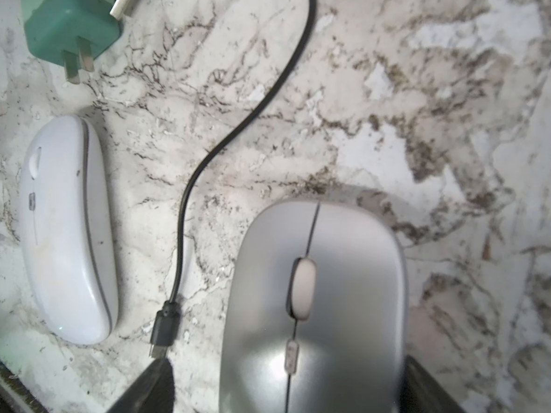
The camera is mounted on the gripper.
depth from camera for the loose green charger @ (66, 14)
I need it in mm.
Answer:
138
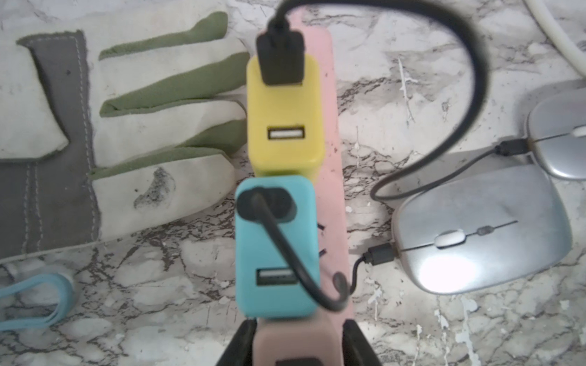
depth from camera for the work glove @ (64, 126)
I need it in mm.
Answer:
145
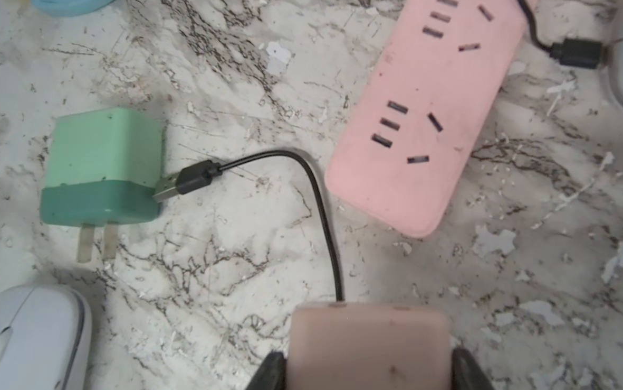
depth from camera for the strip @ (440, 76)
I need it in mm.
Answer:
119
